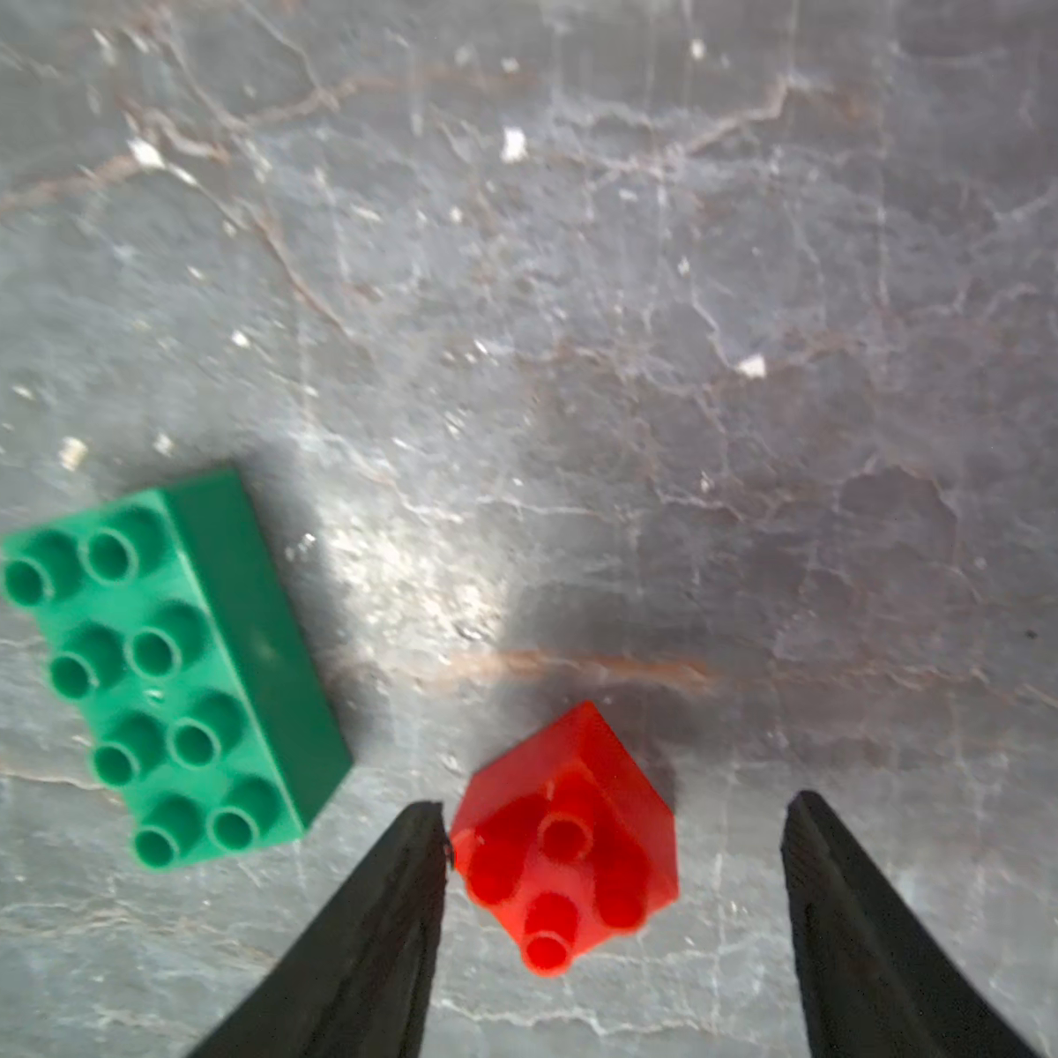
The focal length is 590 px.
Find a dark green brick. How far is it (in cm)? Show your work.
Position in the image: (178, 669)
Endpoints: (110, 502), (247, 852)
Span in pixels = sqrt((247 - 110)^2 + (852 - 502)^2) = 376 px
Actual span: about 6.1 cm
Depth = focal length * actual span / span in pixels = 590 * 6.1 / 376 = 9.6 cm
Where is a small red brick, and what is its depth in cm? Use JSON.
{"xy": [568, 843], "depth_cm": 10.2}
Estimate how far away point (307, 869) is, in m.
0.134
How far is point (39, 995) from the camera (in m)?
0.147
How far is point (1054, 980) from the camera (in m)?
0.128
